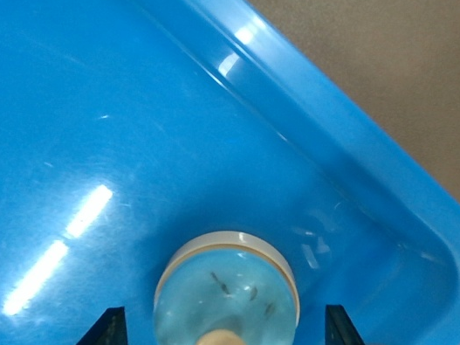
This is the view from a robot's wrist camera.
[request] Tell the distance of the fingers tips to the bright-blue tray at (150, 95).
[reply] 10.6 cm
